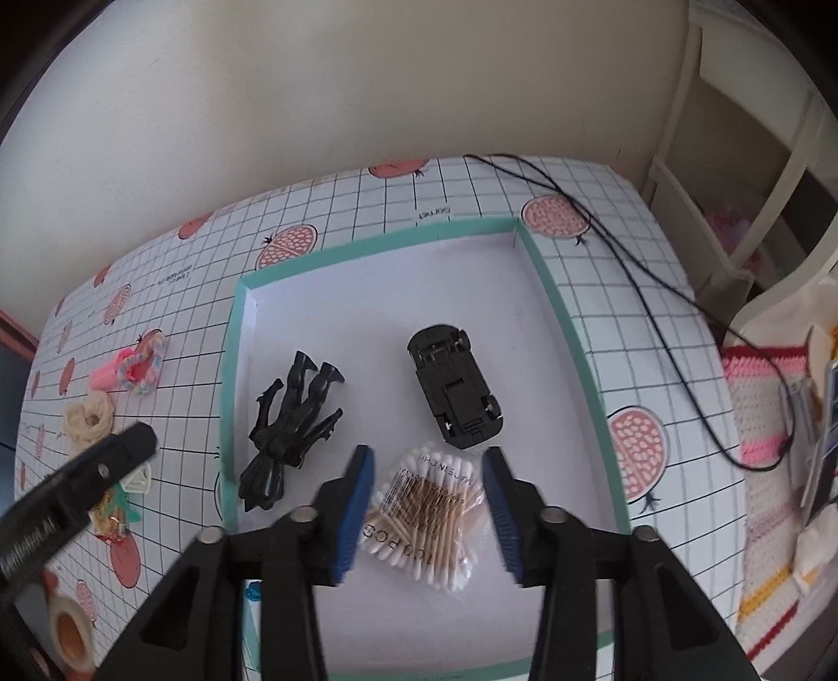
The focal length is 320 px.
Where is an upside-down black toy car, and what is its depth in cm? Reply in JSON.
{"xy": [455, 393], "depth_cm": 17.0}
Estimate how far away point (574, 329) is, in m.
0.18
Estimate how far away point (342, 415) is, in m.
0.20
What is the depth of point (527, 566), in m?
0.06
